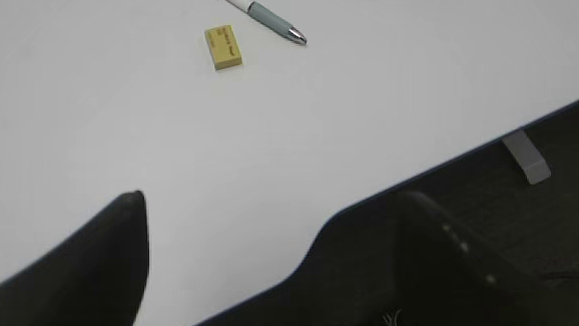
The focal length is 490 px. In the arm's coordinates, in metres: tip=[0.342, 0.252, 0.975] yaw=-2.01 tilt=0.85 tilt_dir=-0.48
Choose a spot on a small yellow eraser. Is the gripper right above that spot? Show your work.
Small yellow eraser: at (221, 42)
Going straight down, the gripper lands at: (247, 305)
Error right in the picture ≈ -0.024 m
Error up in the picture ≈ 0.185 m
Picture right, in the arm's axes = (cos(yaw), sin(yaw)) = (cos(-2.01), sin(-2.01)) = (-0.425, -0.905)
Picture up, in the arm's axes = (-sin(yaw), cos(yaw)) = (0.905, -0.425)
Move = error right × picture right + error up × picture up = -0.024 × (-0.425, -0.905) + 0.185 × (0.905, -0.425) = (0.178, -0.057) m
New position = tip + move = (0.342, 0.252) + (0.178, -0.057) = (0.520, 0.195) m
Distance to move = √(0.178² + (-0.057)²) = 0.187 m
Lined up (within 0.02 m)? 0.187 ≥ 0.02, so no
